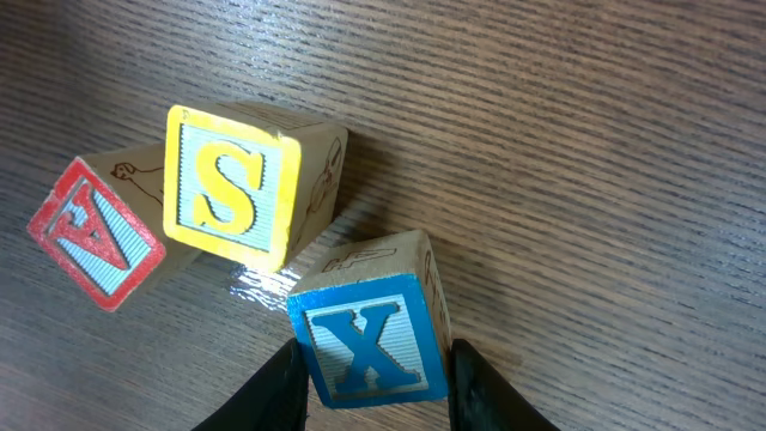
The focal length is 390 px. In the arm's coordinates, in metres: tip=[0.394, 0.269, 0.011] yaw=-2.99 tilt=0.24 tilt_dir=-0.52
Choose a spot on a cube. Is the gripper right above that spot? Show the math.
Cube: at (365, 301)
Going straight down, the gripper lands at: (378, 356)
Gap right in the picture ≈ -0.001 m
Gap up in the picture ≈ 0.020 m
Picture right, in the arm's axes = (cos(yaw), sin(yaw)) = (cos(-2.99), sin(-2.99)) = (-0.989, -0.151)
Picture up, in the arm's axes = (-sin(yaw), cos(yaw)) = (0.151, -0.989)
Move = gap right × picture right + gap up × picture up = -0.001 × (-0.989, -0.151) + 0.020 × (0.151, -0.989) = (0.004, -0.020) m
Target = tip + move = (0.394, 0.269) + (0.004, -0.020) = (0.398, 0.249) m
Distance to move = √(0.004² + (-0.020)²) = 0.02040 m
Lined up (within 0.02 m)? 0.02040 ≥ 0.02, so no
